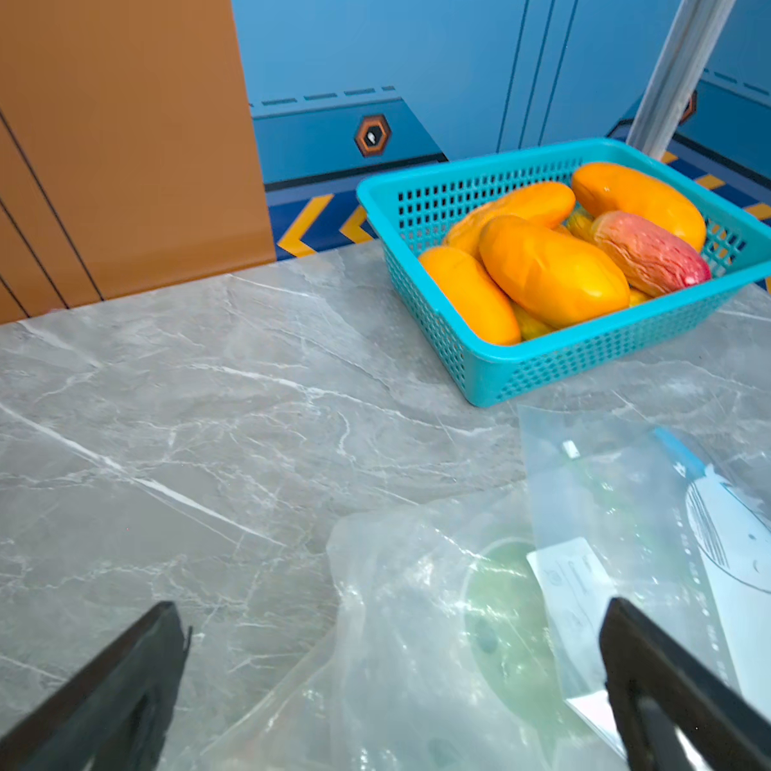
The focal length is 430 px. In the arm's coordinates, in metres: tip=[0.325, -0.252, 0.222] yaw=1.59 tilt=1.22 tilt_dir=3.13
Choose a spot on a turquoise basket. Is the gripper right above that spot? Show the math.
Turquoise basket: at (414, 202)
Going straight down, the gripper lands at: (369, 737)
Gap right in the picture ≈ 0.031 m
Gap up in the picture ≈ 0.421 m
Picture right, in the arm's axes = (cos(yaw), sin(yaw)) = (cos(1.59), sin(1.59)) = (-0.019, 1.000)
Picture up, in the arm's axes = (-sin(yaw), cos(yaw)) = (-1.000, -0.019)
Move = gap right × picture right + gap up × picture up = 0.031 × (-0.019, 1.000) + 0.421 × (-1.000, -0.019) = (-0.422, 0.023) m
New position = tip + move = (0.325, -0.252) + (-0.422, 0.023) = (-0.097, -0.229) m
Length of the move = √((-0.422)² + 0.023²) = 0.423 m
Lined up (within 0.02 m)? 0.423 ≥ 0.02, so no
